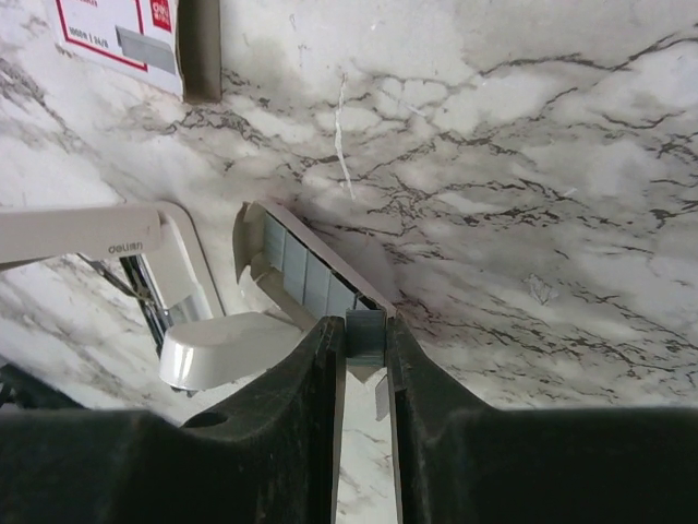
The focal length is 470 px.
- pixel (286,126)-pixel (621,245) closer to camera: Pixel (621,245)
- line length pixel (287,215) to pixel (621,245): 116 millimetres
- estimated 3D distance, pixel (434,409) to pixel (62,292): 348 millimetres
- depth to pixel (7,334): 461 millimetres
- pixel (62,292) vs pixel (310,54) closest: Pixel (310,54)
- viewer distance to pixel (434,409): 74 millimetres
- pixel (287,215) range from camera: 185 millimetres
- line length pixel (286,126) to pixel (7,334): 428 millimetres
